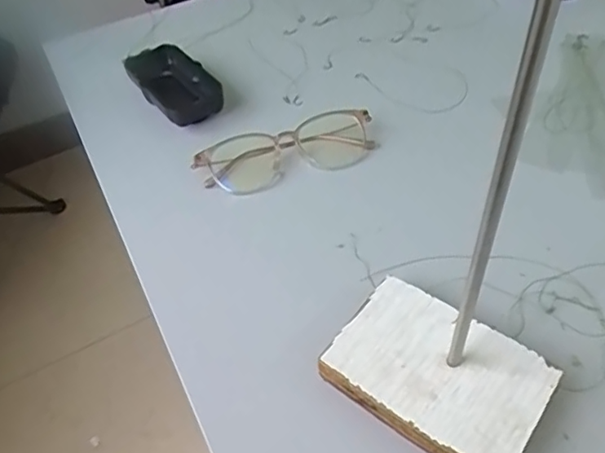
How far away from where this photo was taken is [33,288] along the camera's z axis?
3.992ft

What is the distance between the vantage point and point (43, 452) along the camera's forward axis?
42.18 inches

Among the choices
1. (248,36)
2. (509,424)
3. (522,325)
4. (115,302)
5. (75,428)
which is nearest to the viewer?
(509,424)

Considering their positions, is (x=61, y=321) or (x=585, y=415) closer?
(x=585, y=415)

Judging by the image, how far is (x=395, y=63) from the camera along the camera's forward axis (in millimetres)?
495

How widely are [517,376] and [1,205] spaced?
3.802 feet

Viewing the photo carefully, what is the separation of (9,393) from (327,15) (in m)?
0.95

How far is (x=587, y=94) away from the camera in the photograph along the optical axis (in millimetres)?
446

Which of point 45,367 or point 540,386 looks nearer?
point 540,386

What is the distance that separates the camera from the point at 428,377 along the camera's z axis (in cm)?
27.1

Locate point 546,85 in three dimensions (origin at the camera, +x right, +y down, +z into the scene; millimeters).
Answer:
(197, -113, 454)

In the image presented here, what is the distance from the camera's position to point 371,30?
543mm

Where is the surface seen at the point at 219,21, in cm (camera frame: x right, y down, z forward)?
(-8.3, -20.6, 56.5)

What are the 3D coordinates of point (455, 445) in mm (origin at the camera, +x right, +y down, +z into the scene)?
(67, 96, 248)

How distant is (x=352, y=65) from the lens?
50.1 cm

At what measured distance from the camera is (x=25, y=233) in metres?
1.21

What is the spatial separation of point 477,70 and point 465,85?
0.92 inches

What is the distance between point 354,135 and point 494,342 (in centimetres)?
19.8

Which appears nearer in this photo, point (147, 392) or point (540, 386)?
point (540, 386)

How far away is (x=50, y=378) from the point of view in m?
1.12

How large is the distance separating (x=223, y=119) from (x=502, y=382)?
0.989 feet

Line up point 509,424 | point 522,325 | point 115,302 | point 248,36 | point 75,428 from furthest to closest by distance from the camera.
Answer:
point 115,302 → point 75,428 → point 248,36 → point 522,325 → point 509,424

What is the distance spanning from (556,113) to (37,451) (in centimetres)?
107.4
